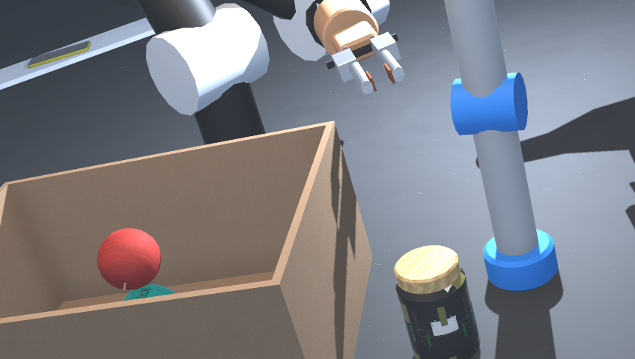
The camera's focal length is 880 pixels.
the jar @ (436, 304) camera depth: 75.2 centimeters
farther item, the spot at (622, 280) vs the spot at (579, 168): the spot at (579, 168)
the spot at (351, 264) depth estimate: 89.2 centimeters
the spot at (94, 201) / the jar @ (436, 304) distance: 44.7 centimeters
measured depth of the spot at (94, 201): 100.9 centimeters
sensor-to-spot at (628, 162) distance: 102.6 centimeters
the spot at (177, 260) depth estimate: 103.0 centimeters
